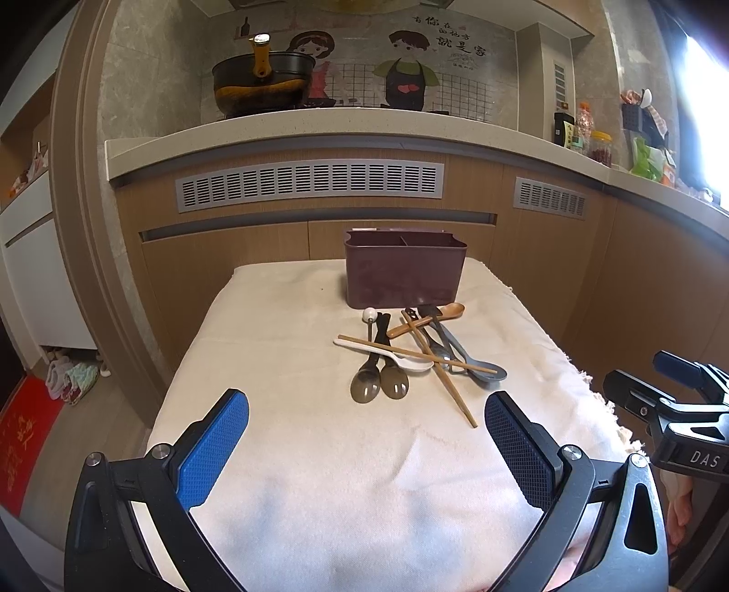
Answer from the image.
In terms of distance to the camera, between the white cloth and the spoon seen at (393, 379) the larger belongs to the spoon.
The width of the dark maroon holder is 178 millimetres.
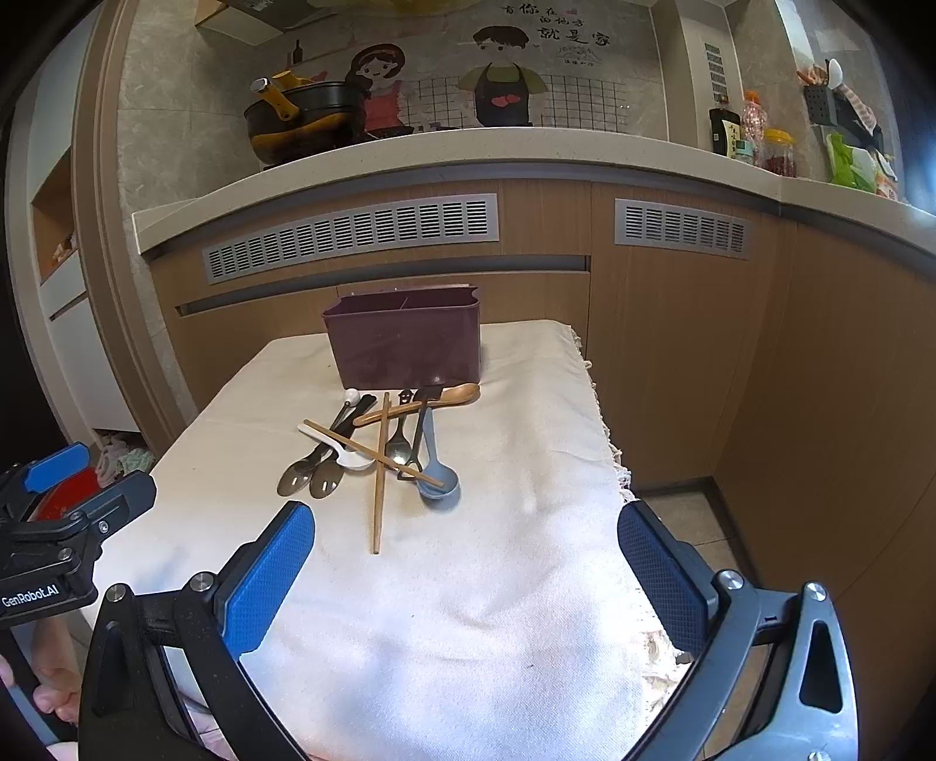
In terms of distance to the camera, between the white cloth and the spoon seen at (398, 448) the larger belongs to the spoon.
